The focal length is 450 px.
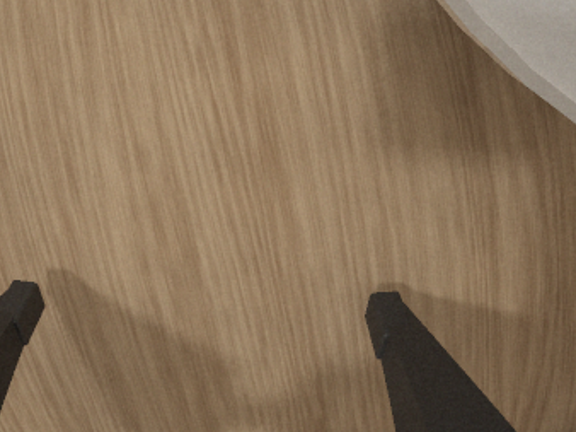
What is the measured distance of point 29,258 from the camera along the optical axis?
112 mm

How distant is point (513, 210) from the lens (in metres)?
0.11

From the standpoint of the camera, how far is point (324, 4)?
100 mm

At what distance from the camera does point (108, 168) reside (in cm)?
10.7

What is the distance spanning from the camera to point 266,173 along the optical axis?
0.11m

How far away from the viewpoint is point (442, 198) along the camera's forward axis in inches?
4.40

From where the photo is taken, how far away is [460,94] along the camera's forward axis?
106mm
